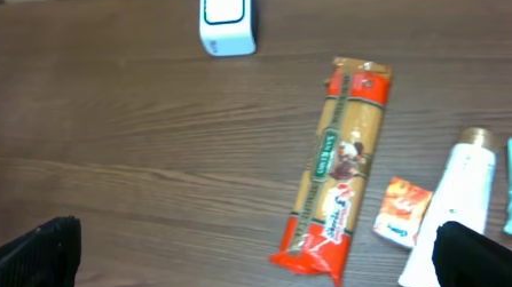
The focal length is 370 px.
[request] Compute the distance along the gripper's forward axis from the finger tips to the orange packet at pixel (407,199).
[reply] 29.9 cm
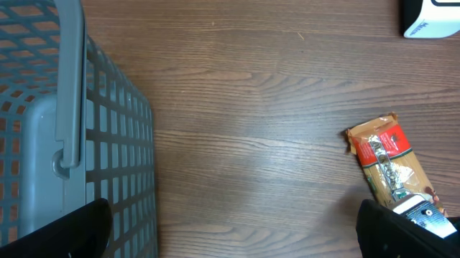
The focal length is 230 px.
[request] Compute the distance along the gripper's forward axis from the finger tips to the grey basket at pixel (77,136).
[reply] 7.5 cm
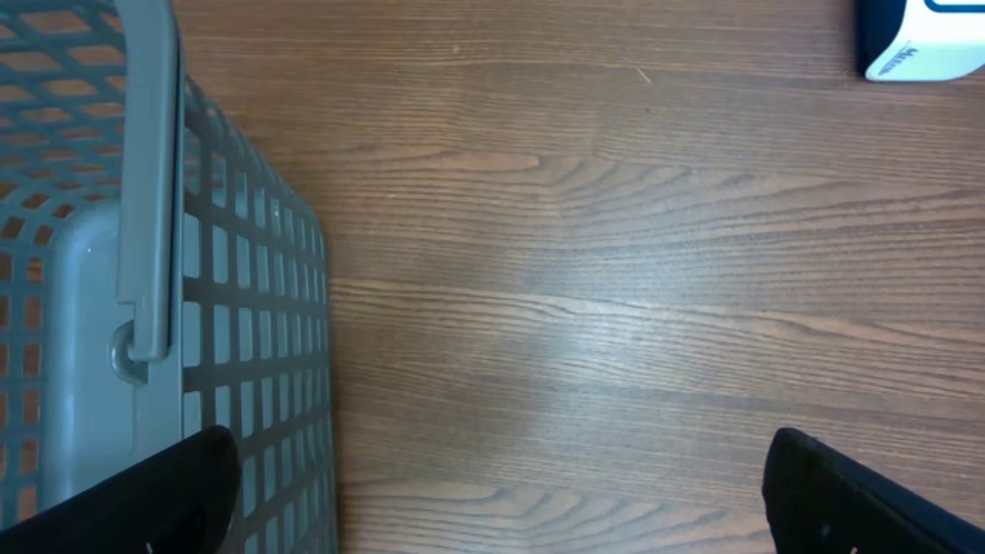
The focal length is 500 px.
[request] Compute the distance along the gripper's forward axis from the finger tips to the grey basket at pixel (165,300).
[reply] 7.4 cm
